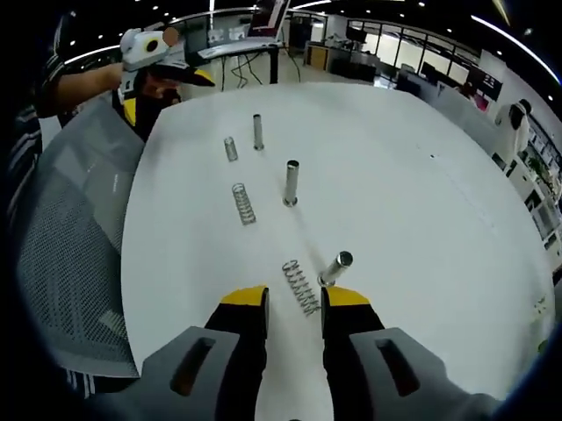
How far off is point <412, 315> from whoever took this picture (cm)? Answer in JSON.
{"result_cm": 13.4}

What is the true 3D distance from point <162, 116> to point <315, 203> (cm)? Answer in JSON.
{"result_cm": 50.6}

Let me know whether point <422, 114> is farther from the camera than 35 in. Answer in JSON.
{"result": false}

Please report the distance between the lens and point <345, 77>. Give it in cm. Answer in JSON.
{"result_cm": 368.4}

